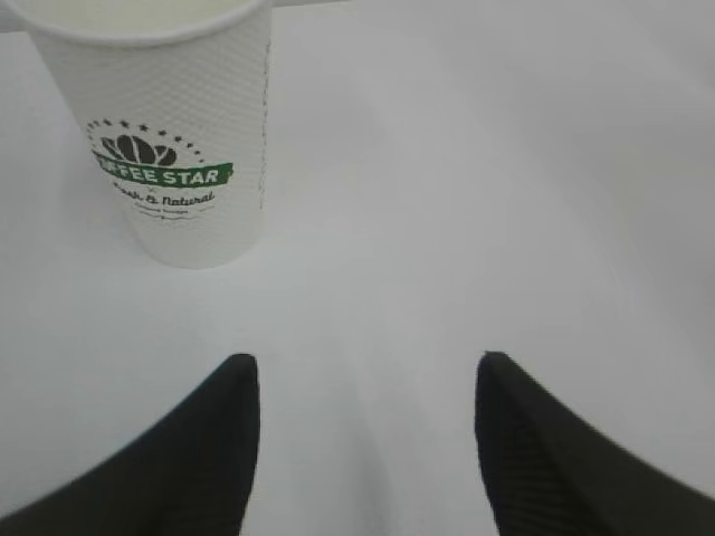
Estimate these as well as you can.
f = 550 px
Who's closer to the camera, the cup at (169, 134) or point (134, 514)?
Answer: point (134, 514)
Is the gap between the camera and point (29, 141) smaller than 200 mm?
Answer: Nope.
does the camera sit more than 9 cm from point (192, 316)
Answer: Yep.
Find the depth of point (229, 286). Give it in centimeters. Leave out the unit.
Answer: 24.3
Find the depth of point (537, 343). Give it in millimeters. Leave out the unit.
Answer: 228
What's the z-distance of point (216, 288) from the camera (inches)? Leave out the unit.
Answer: 9.5
